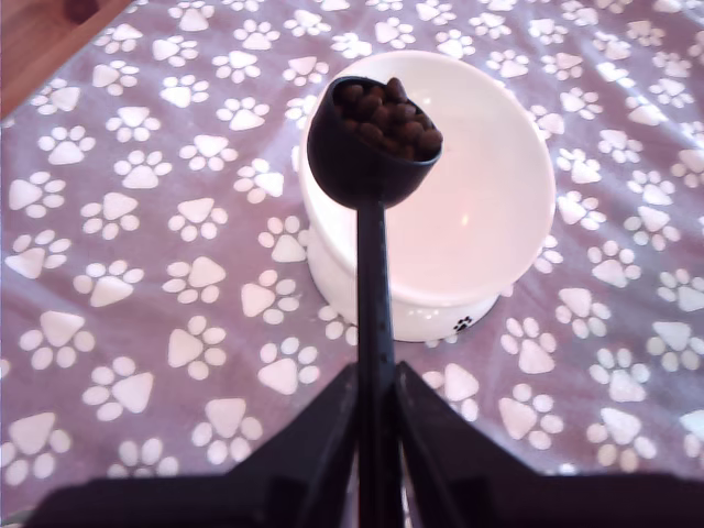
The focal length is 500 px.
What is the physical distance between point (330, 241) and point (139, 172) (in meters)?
0.161

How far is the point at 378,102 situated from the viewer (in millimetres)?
175

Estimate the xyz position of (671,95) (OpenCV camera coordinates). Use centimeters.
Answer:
(24.4, -13.7, 39.0)

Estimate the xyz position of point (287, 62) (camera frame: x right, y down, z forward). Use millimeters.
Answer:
(-53, -154, 370)

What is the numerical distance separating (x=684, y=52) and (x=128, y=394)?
1.599 feet

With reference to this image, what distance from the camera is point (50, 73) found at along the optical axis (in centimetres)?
34.6

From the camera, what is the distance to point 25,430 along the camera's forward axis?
23.6cm

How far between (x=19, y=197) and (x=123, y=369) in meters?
0.129

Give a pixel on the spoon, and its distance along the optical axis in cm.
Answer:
(372, 166), 16.0 cm

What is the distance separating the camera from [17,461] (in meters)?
0.229

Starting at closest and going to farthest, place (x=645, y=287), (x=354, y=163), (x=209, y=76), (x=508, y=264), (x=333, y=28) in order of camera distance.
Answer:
1. (x=354, y=163)
2. (x=508, y=264)
3. (x=645, y=287)
4. (x=209, y=76)
5. (x=333, y=28)

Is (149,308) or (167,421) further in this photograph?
(149,308)

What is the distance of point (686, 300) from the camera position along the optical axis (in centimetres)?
30.2

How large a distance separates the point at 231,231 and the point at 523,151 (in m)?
0.171

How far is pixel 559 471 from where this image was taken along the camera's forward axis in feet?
0.816

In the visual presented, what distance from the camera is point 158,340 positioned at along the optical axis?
0.861 feet

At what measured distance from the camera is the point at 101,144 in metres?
0.318

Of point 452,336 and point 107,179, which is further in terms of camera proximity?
point 107,179
